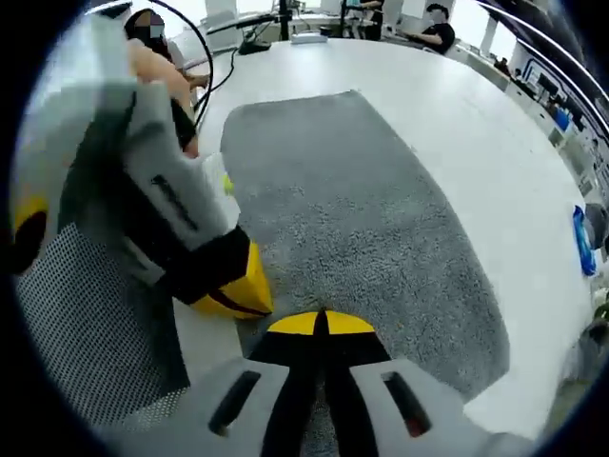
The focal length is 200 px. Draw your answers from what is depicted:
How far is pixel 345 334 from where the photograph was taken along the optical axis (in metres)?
0.079

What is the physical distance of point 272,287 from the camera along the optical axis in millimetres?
132

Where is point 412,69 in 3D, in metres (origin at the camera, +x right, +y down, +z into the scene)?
(0.243, -0.379, 0.348)

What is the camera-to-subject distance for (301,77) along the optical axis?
0.286 metres

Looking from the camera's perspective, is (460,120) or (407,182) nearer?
(407,182)

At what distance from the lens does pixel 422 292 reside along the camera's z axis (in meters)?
0.123

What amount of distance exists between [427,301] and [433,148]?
0.177 m

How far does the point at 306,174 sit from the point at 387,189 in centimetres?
7.3

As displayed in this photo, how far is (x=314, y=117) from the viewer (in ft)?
0.716

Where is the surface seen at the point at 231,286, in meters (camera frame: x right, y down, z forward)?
(-0.041, 0.031, 0.089)

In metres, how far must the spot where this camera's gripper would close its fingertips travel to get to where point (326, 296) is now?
0.006

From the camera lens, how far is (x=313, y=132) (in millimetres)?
203

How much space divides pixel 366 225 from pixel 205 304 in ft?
0.408

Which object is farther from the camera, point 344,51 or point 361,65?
point 344,51

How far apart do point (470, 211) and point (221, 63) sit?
2.109 ft

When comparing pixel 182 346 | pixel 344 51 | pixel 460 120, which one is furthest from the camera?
pixel 344 51

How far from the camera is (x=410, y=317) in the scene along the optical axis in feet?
0.377

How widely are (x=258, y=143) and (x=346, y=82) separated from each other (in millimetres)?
204

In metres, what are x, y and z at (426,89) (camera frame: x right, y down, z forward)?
(0.221, -0.261, 0.288)

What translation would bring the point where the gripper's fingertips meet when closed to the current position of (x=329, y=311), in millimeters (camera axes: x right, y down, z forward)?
(-2, -1, -16)

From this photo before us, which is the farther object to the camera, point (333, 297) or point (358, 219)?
point (358, 219)

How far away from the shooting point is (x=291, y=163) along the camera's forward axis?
18.3cm

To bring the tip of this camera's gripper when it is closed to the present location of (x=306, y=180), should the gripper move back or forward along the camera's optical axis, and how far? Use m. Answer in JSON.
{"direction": "forward", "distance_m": 0.045}

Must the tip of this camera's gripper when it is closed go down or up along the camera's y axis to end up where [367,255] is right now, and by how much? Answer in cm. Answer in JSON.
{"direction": "up", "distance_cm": 3.1}

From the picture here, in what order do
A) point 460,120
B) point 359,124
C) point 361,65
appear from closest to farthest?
point 359,124 < point 460,120 < point 361,65

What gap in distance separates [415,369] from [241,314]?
0.100 metres

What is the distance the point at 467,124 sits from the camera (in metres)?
0.239
